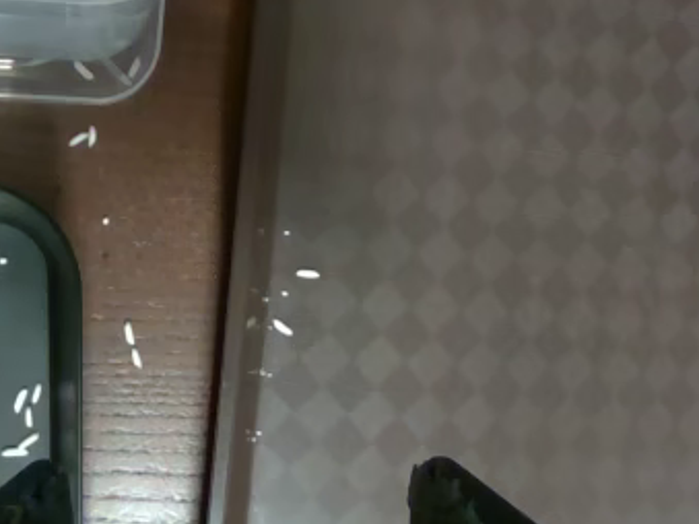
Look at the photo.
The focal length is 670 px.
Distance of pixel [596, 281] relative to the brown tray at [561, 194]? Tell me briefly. The segment joining the brown tray at [561, 194] and pixel [596, 281] has a length of 1.3 inches.
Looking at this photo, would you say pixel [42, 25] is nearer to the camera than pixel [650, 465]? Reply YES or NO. YES.
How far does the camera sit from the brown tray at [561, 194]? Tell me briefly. The camera sees the brown tray at [561, 194] at a depth of 9.5 inches.
